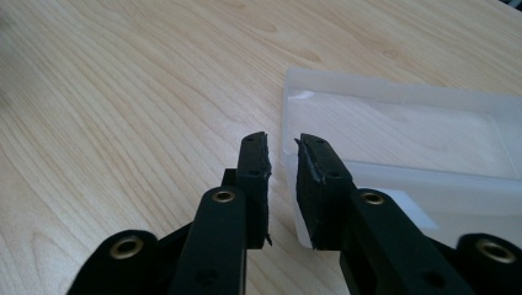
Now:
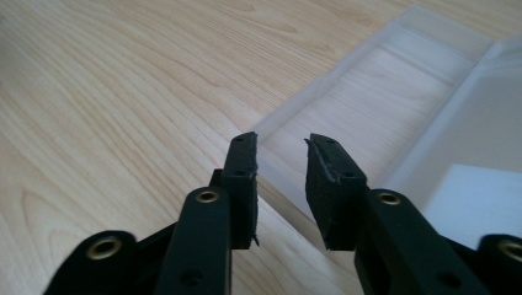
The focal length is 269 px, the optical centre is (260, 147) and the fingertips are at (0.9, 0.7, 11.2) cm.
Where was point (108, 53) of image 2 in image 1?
[123, 74]
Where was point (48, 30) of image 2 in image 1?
[60, 41]
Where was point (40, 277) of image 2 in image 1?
out of view
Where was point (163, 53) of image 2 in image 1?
[179, 77]
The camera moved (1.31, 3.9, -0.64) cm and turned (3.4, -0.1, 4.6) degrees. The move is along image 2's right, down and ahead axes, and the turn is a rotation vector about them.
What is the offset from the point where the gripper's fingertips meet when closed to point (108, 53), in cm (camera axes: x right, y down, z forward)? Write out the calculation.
Same point in image 1: (123, 74)
Lens distortion: small
Without the rotation = (123, 74) rotated by (-3.4, 0.1, -4.6) degrees = (121, 102)
Shift in y = 102 - 53 = 49 px
Pixels from centre = 102 - 147 = -45 px
Depth = (focal length * move down - pixels from centre * move ahead) / shift = (269 * 3.9 - (-45) * (-0.64)) / 49 = (1049.1 - 28.8) / 49 = 1020.3 / 49 = 20.8 cm
Right of the camera ~ -11.9 cm
Down from the camera ~ -7.4 cm
From the fingertips = (right, down, depth) - fingertips = (-11.9, -7.4, 20.8) - (0.9, 0.7, 11.2) = (-12.8, -8.1, 9.6) cm
Would closing now pinch that exact spot? no
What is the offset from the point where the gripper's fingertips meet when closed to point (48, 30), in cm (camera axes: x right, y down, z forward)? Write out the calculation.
Same point in image 1: (60, 41)
Lens distortion: small
Without the rotation = (60, 41) rotated by (-3.4, 0.1, -4.6) degrees = (58, 75)
Shift in y = 75 - 30 = 45 px
Pixels from centre = 75 - 147 = -72 px
Depth = (focal length * move down - pixels from centre * move ahead) / shift = (269 * 3.9 - (-72) * (-0.64)) / 45 = (1049.1 - 46.08) / 45 = 1003.02 / 45 = 22.3 cm
Right of the camera ~ -17.8 cm
Down from the camera ~ -9.8 cm
From the fingertips = (right, down, depth) - fingertips = (-17.8, -9.8, 22.3) - (0.9, 0.7, 11.2) = (-18.7, -10.5, 11.1) cm
Would closing now pinch that exact spot? no
